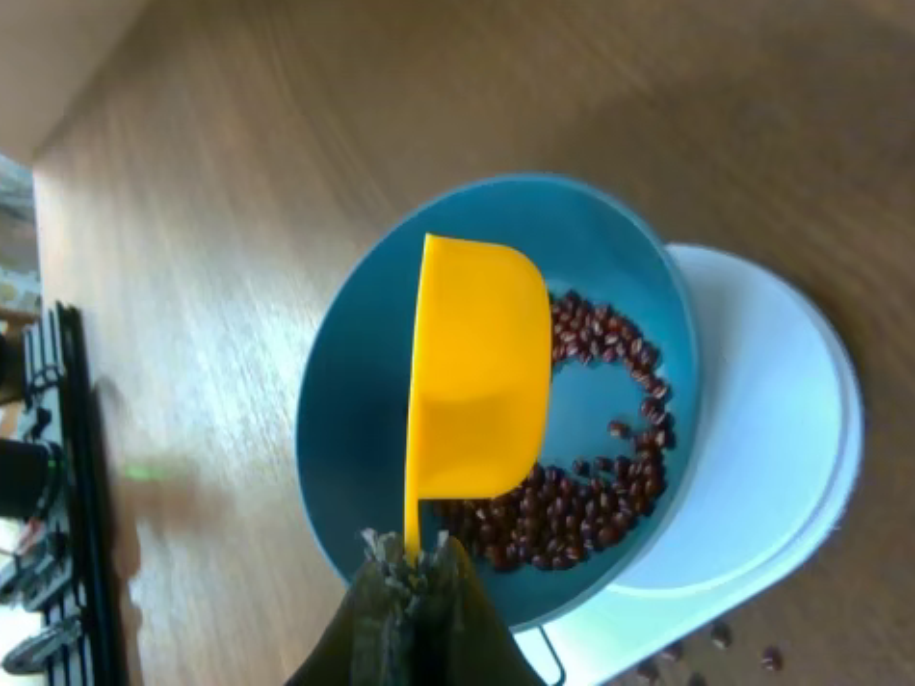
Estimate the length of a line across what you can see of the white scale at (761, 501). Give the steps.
True size ≈ 14.1 cm
Edge pixels: (671, 640), (788, 285)
Size in pixels = sqrt((788 - 671)^2 + (640 - 285)^2) = 374 px
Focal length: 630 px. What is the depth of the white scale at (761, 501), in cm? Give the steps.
Depth = focal length * true size / size in pixels = 630 * 14.1 / 374 = 23.8 cm
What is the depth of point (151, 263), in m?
0.591
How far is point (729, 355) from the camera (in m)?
0.234
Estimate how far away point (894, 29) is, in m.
0.276
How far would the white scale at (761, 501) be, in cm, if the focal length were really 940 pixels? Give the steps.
Depth = focal length * true size / size in pixels = 940 * 14.1 / 374 = 35.4 cm
